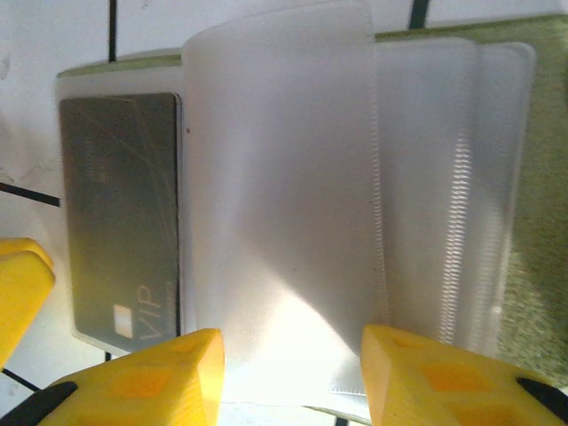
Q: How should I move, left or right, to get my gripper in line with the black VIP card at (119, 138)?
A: left
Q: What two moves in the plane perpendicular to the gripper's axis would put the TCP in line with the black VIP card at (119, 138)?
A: left: 54 mm, up: 46 mm
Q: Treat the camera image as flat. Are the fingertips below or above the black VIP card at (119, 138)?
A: below
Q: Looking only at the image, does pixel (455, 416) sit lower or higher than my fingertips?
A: lower
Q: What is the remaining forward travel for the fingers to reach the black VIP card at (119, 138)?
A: 41 mm
